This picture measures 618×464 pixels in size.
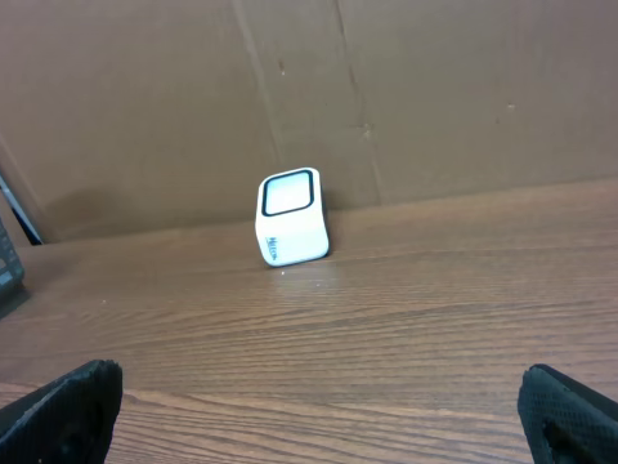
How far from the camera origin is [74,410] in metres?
0.08

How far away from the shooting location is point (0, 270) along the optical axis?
25.21 inches

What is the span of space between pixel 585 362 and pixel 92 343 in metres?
0.51

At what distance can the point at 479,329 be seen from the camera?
35.5 cm

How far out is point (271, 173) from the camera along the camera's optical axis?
0.69m

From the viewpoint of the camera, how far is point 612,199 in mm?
484

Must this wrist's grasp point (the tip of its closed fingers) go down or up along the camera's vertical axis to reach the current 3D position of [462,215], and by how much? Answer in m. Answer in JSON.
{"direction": "up", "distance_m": 0.056}

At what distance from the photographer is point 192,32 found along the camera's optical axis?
623 millimetres

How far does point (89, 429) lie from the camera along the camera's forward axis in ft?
0.28

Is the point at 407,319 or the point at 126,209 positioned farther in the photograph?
the point at 126,209

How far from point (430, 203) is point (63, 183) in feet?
2.42

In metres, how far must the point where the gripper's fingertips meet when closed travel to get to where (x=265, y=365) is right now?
0.31

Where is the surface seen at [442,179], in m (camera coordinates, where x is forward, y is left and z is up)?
(0.604, -0.195, 0.076)

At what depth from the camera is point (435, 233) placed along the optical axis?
1.714 ft

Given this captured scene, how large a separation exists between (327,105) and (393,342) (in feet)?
1.22

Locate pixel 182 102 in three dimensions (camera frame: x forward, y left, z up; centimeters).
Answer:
(68.6, 20.6, 21.1)

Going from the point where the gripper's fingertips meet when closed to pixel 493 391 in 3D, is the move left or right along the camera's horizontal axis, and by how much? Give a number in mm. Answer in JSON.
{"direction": "right", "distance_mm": 131}

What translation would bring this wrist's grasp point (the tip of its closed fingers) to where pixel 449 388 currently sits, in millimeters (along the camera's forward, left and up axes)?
(214, -103, -83)

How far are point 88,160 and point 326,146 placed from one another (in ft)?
1.60

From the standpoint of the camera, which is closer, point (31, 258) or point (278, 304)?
point (278, 304)

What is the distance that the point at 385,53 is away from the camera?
1.797ft

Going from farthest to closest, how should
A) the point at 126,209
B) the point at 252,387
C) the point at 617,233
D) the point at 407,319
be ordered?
the point at 126,209 → the point at 617,233 → the point at 407,319 → the point at 252,387

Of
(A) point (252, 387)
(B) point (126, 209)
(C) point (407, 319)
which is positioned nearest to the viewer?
(A) point (252, 387)

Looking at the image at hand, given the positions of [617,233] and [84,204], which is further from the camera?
[84,204]

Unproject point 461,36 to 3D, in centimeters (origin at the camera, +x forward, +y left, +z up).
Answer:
(50.9, -19.0, 24.2)

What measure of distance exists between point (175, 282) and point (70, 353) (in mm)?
153

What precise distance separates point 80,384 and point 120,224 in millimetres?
866
